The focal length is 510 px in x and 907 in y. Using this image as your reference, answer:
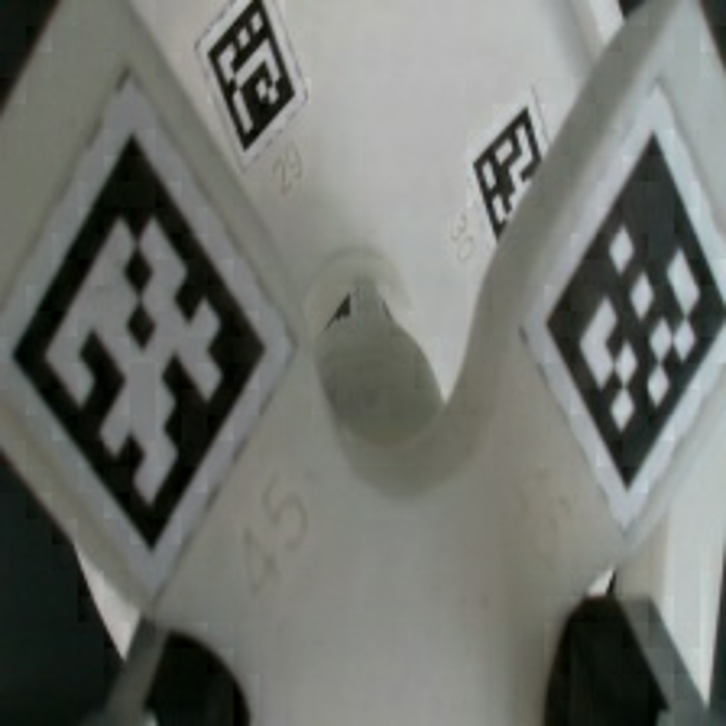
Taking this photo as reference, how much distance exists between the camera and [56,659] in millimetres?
200

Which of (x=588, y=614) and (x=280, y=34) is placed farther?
(x=280, y=34)

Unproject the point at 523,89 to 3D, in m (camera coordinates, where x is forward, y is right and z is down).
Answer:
(0.174, 0.053, -0.051)

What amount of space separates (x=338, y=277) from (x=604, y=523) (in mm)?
115

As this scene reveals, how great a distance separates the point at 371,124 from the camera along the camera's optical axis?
0.172 m

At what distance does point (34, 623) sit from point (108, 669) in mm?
29

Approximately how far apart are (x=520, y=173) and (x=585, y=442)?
0.122 meters

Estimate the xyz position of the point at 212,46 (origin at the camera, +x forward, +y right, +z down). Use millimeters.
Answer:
(165, -50, -56)

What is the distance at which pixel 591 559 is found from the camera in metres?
0.072

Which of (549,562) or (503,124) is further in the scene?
(503,124)

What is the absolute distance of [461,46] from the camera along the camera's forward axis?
17.0 centimetres

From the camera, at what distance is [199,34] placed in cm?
16.4

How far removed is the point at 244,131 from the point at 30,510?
0.372 feet

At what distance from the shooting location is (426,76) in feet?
0.559

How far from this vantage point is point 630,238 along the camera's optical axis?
6.1 cm

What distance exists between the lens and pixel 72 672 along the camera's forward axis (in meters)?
0.201

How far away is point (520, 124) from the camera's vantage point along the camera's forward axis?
0.175 meters

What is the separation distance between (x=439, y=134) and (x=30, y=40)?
133 millimetres

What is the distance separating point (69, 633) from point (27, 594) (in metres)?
0.017

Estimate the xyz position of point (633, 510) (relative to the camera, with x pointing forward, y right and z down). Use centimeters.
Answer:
(6.9, 3.6, 1.2)

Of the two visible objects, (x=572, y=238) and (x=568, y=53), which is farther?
(x=568, y=53)
